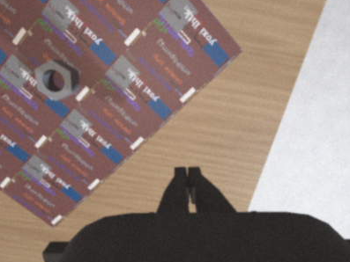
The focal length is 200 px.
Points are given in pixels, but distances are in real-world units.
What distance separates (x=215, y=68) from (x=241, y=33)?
0.043 metres

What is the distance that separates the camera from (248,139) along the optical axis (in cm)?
19.7

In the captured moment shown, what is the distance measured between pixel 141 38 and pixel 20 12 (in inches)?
3.50

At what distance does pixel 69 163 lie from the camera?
178 millimetres

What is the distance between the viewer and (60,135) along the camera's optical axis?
0.554 ft

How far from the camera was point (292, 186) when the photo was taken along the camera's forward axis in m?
1.145

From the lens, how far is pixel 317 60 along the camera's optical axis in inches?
36.57

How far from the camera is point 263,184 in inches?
44.97

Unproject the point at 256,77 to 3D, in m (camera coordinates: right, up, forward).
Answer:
(0.072, 0.048, 0.178)

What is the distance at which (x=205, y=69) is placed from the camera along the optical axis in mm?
153

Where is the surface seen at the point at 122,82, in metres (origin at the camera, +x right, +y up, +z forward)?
(-0.041, 0.039, 0.155)

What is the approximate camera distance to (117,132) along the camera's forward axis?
0.553 feet

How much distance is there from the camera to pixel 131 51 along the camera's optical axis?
0.148 metres

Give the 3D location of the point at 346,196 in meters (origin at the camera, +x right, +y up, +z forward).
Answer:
(0.977, -0.374, 1.170)

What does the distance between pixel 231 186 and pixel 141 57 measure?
0.157 metres
